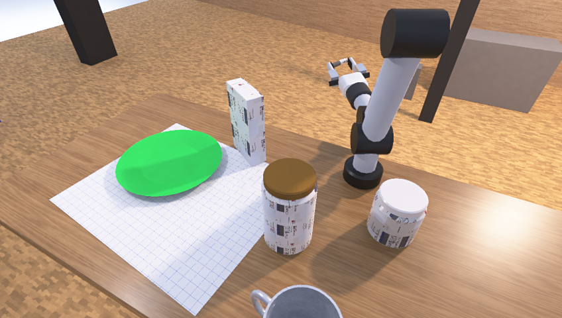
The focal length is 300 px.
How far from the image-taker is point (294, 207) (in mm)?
415

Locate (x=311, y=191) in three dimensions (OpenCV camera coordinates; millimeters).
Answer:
(44, 47, 421)

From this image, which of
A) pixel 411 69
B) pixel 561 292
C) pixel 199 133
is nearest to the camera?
pixel 411 69

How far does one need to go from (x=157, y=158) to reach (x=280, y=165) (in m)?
0.367

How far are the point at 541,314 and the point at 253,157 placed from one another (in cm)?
53.8

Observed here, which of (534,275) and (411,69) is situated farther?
(534,275)

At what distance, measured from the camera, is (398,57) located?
396 millimetres

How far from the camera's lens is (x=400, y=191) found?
48.0 centimetres

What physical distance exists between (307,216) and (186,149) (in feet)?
1.274

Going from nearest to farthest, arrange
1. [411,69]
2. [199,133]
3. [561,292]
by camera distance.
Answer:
[411,69]
[561,292]
[199,133]

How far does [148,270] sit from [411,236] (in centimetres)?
43.0

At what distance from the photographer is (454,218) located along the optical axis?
0.558 metres

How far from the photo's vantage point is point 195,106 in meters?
0.867

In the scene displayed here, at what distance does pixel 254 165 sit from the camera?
66.5cm

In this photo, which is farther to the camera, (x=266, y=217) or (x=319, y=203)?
(x=319, y=203)

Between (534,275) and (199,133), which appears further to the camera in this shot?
(199,133)

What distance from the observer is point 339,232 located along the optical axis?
0.534m

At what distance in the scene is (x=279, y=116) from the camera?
7.945 feet

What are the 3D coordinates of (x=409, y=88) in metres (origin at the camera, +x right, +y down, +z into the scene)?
(1.116, -0.611, 2.571)

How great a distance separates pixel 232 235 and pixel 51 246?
0.310 m

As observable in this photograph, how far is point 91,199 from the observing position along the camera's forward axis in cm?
58.9

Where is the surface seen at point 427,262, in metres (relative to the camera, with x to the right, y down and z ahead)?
(0.241, 0.170, 0.489)

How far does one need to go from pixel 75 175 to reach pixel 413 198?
67.8 centimetres
